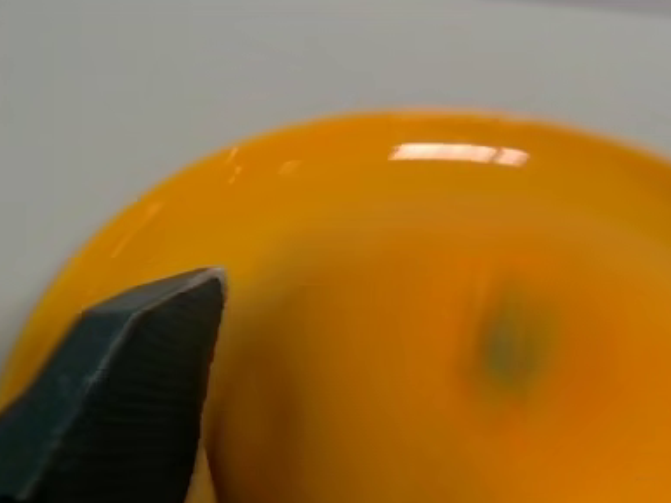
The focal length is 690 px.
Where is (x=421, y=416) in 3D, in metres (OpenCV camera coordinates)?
(0.009, 0.017, 0.073)

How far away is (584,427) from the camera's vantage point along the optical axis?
76mm

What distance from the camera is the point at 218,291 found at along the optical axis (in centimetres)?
9.1

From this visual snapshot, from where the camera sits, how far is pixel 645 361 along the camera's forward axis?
3.43 inches

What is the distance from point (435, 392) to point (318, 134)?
0.383 feet

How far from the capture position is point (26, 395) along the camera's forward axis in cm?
6.7

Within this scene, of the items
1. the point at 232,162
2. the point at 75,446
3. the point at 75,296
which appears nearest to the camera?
the point at 75,446

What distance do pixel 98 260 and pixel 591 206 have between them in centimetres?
12.9

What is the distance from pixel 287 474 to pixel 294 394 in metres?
0.010

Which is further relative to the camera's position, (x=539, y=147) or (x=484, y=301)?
(x=539, y=147)

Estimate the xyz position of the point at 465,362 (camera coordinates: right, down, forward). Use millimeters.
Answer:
(15, 13, 79)

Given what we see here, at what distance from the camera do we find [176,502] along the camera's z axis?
0.079m

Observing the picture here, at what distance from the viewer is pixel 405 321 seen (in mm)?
86

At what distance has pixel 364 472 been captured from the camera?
0.072m

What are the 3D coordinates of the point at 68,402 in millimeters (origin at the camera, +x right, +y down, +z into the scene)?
(-24, 14, 65)

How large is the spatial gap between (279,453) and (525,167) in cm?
13.5

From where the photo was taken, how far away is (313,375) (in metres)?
0.086

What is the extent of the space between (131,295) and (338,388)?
0.026m

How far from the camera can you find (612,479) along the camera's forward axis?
0.072 meters

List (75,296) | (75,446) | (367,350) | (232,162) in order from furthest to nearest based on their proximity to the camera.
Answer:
(232,162) → (75,296) → (367,350) → (75,446)

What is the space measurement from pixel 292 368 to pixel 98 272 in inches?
2.63

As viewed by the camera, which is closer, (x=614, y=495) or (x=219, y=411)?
(x=614, y=495)

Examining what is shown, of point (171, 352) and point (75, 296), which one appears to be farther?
point (75, 296)
